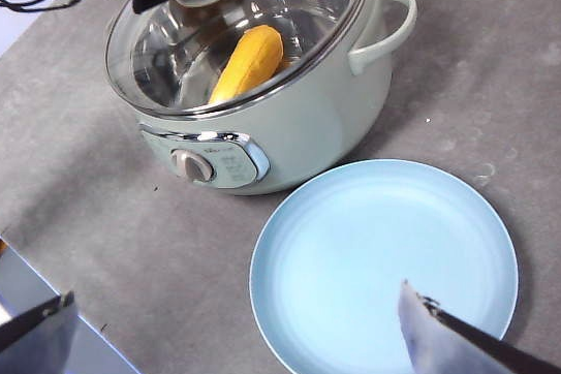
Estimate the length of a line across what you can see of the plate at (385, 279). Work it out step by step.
Real span ~ 20.0 cm
Edges: (277, 357), (484, 198)
Apparent span = sqrt((484 - 277)**2 + (357 - 198)**2) = 261 px
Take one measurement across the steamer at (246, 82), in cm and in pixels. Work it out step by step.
Real span ~ 24.7 cm
Edges: (110, 82), (390, 82)
Apparent span = 390 - 110 = 280 px
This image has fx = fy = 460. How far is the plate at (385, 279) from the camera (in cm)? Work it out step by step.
Distance = focal length * real span / apparent span = 460 * 20.0 / 261 = 35.2 cm
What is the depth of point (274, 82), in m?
0.34
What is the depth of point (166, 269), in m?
0.47
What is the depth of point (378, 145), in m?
0.44
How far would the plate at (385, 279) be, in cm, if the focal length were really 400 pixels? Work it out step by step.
Distance = focal length * real span / apparent span = 400 * 20.0 / 261 = 30.7 cm
